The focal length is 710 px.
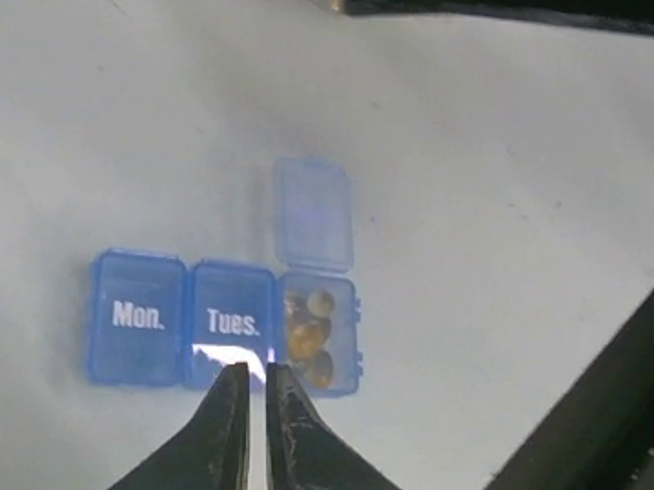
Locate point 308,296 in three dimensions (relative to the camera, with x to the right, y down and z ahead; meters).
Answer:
(-0.006, 0.017, 0.229)

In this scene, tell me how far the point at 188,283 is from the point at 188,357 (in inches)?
0.89

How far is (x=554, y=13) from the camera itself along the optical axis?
16.0cm

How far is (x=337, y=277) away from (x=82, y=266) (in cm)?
8.3

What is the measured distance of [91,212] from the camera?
22.8 cm

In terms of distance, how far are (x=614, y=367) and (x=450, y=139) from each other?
0.383 ft

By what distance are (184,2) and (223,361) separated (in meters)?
0.142

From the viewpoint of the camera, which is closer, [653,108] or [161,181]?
[161,181]

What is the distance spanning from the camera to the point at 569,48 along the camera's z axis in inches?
13.76

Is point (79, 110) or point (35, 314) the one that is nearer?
point (35, 314)

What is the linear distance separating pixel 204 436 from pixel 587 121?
0.943ft

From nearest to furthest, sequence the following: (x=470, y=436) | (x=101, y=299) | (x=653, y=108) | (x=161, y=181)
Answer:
(x=101, y=299) → (x=161, y=181) → (x=470, y=436) → (x=653, y=108)

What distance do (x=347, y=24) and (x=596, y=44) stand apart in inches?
5.35

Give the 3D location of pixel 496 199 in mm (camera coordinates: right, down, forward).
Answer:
(69, -18, 301)

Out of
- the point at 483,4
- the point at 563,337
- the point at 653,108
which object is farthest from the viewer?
the point at 653,108

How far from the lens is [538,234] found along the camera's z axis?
30.5 cm

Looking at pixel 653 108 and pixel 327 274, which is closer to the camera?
pixel 327 274

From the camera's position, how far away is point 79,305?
217mm

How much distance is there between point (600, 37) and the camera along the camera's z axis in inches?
14.25

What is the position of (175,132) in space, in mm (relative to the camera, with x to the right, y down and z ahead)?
(-54, -40, 250)

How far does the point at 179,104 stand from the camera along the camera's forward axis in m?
0.254

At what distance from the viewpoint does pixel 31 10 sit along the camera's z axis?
0.242 metres

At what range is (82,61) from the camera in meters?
0.243
